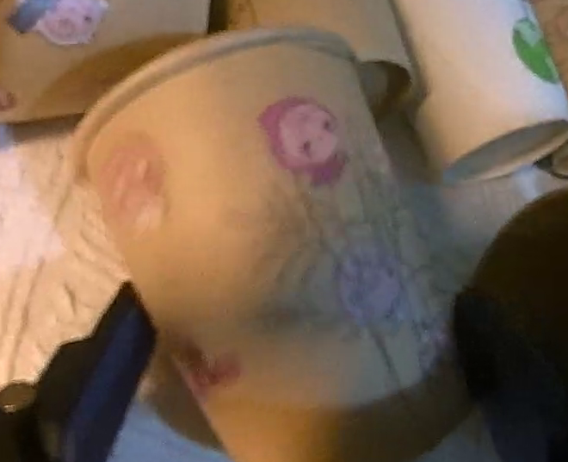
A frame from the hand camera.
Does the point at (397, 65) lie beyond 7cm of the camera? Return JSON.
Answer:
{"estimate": true}
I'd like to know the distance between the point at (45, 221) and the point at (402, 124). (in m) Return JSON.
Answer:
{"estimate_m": 0.126}
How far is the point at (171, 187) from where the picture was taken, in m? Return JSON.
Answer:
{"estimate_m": 0.094}
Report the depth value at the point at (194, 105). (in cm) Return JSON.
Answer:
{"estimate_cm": 9.1}
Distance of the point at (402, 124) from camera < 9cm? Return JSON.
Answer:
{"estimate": false}
